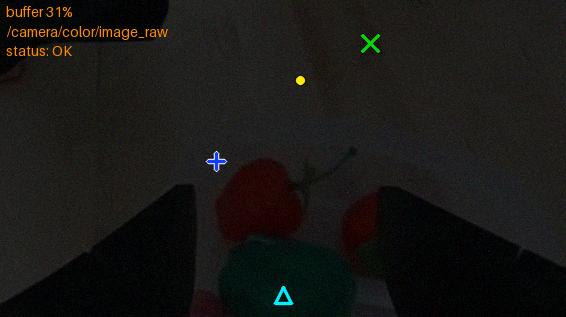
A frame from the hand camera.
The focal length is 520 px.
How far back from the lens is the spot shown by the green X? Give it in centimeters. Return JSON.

{"result_cm": 35.6}

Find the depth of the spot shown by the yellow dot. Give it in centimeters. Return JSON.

{"result_cm": 33.1}

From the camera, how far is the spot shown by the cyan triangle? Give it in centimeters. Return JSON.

{"result_cm": 20.0}

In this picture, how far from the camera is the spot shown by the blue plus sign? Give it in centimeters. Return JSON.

{"result_cm": 28.5}

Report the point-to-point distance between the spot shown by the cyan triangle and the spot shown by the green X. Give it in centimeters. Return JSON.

{"result_cm": 21.2}

